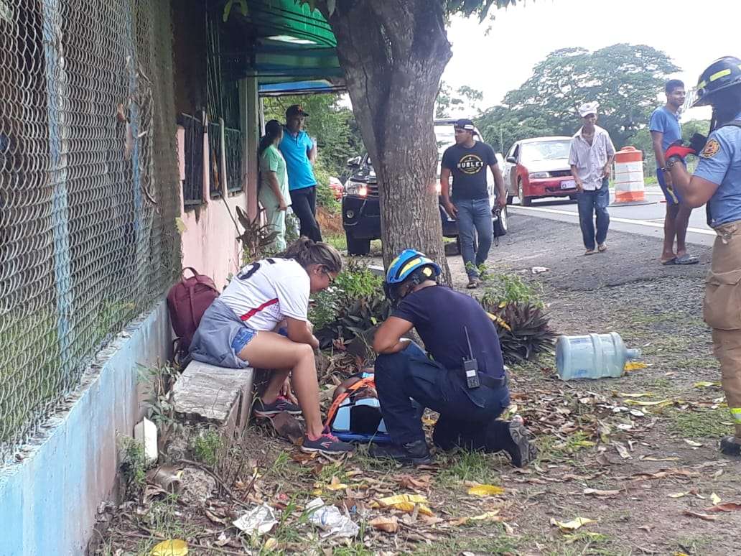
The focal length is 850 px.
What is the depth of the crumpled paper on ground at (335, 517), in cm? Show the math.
Edge pixels: (306, 504), (356, 535)
True size ≈ 24.8 cm
Size in the image = √((356 - 306)² + (535 - 504)²) = 59 px
Depth = focal length · true size / size in the image = 850 · 24.8 / 59 = 357.3 cm
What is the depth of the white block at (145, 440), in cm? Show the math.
Edge pixels: (146, 417), (147, 463)
True size ≈ 20.7 cm
Size in the image = √((147 - 146)² + (463 - 417)²) = 46 px
Depth = focal length · true size / size in the image = 850 · 20.7 / 46 = 382.5 cm
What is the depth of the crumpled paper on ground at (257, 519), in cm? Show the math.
Edge pixels: (235, 527), (273, 508)
True size ≈ 17.0 cm
Size in the image = √((273 - 235)² + (527 - 508)²) = 42 px
Depth = focal length · true size / size in the image = 850 · 17.0 / 42 = 344.0 cm
